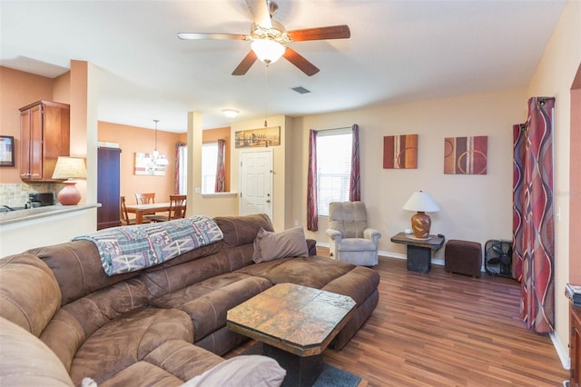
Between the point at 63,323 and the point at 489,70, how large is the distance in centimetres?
475

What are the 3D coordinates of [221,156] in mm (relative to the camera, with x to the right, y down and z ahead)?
(-1785, -945, 7332)

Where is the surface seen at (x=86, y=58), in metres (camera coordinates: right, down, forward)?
(-2.40, -1.59, 3.36)

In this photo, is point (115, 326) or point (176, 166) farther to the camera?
point (176, 166)

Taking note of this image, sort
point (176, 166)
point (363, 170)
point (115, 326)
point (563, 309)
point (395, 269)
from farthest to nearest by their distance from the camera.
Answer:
point (176, 166)
point (363, 170)
point (395, 269)
point (563, 309)
point (115, 326)

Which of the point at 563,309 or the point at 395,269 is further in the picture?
the point at 395,269

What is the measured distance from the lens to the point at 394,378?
198 centimetres

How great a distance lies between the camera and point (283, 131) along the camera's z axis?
19.9 ft

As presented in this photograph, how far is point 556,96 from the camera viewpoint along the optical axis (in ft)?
8.14

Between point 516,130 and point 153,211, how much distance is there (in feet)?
20.1

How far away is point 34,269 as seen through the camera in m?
1.49

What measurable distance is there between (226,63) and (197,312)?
2793 mm

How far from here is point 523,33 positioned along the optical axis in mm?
2656

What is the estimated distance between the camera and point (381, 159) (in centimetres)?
527

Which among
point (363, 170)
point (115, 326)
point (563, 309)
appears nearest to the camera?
point (115, 326)

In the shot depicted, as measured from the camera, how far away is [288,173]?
6188 millimetres

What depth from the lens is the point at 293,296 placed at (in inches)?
86.4

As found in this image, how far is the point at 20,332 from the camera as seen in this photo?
0.83 meters

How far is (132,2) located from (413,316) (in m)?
3.78

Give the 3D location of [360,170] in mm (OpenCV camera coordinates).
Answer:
(1351, -445, 5477)

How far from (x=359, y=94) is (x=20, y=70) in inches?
187

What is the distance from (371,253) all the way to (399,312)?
154 cm
